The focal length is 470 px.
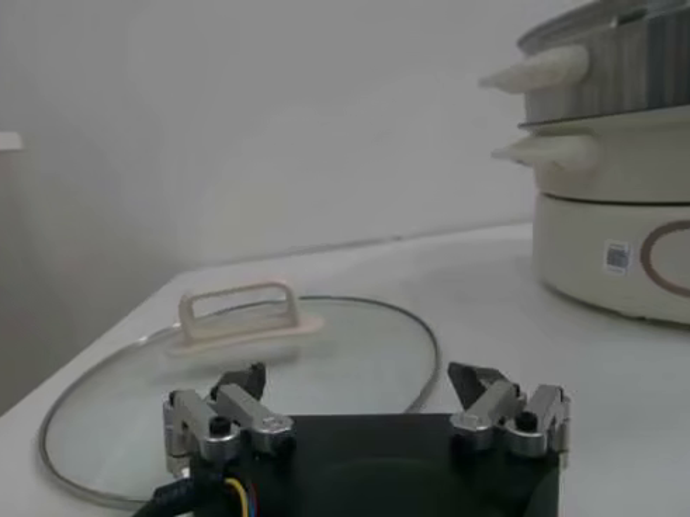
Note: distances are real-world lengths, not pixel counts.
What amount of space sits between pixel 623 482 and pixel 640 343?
0.455 ft

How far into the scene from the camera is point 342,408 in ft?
0.943

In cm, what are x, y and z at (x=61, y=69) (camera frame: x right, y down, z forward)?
(-38.9, -25.9, 62.2)

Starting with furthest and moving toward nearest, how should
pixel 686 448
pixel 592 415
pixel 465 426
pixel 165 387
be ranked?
1. pixel 165 387
2. pixel 592 415
3. pixel 686 448
4. pixel 465 426

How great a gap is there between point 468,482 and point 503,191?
614mm

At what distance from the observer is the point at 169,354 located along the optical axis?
338mm

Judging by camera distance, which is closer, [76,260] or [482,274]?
[482,274]

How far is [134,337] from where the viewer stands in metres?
0.454

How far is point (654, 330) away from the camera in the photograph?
1.067 ft

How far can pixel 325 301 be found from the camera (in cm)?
48.1

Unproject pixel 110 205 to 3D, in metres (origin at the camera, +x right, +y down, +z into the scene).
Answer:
(-0.348, -0.078, 0.675)

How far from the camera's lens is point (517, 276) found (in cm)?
47.2

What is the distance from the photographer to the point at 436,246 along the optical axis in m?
0.637

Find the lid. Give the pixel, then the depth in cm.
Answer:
(345, 351), 36.2 cm

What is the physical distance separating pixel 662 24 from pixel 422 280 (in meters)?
0.297

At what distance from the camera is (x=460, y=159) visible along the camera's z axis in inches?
26.70

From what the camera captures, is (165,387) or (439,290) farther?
(439,290)

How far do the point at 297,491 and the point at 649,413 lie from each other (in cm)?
20.5
